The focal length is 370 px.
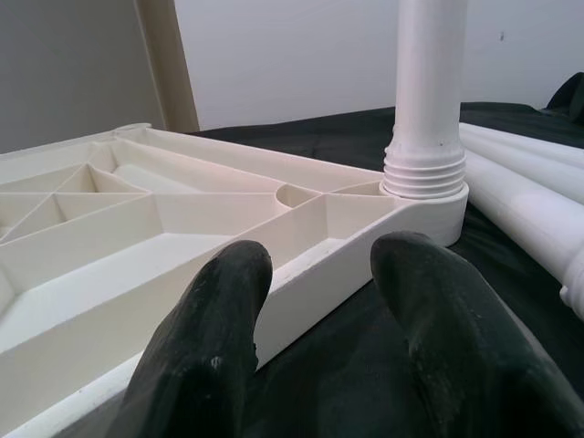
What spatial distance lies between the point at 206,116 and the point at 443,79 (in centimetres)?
62.6

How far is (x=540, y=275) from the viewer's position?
191mm

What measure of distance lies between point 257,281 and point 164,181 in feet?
1.081

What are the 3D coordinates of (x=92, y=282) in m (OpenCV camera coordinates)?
(-0.126, 0.042, 0.230)

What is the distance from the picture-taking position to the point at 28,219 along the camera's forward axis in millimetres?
253

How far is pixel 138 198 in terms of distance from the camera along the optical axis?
262 millimetres

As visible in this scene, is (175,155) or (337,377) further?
(175,155)

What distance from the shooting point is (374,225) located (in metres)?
0.189

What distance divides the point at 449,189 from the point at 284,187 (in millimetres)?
105

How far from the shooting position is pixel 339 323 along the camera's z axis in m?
0.175

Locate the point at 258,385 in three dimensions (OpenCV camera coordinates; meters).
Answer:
(-0.013, 0.069, 0.148)

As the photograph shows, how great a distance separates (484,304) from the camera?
0.063 m

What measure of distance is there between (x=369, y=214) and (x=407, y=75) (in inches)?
3.24

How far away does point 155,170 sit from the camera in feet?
1.323

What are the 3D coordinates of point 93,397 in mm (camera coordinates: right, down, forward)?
(-58, 53, 106)

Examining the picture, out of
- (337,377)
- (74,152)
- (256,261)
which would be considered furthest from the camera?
(74,152)

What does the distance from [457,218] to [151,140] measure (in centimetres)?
41.2

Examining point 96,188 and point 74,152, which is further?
point 74,152

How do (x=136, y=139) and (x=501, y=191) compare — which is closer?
(x=501, y=191)

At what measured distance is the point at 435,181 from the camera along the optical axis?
206 millimetres

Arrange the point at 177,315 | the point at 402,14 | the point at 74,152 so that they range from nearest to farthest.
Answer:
the point at 177,315, the point at 402,14, the point at 74,152

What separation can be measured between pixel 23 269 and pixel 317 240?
7.15 inches

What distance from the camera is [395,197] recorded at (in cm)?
21.6
